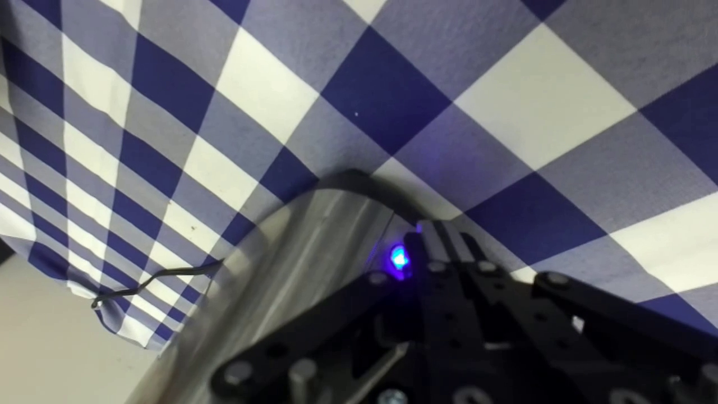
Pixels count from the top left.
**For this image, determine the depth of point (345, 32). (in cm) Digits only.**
17.1

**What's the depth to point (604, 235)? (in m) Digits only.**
0.188

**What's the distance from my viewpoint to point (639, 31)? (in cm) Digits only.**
13.5

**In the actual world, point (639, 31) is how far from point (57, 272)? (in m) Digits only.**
0.636

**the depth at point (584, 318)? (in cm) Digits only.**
11.2

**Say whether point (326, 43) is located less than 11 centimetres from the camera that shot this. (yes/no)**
No.

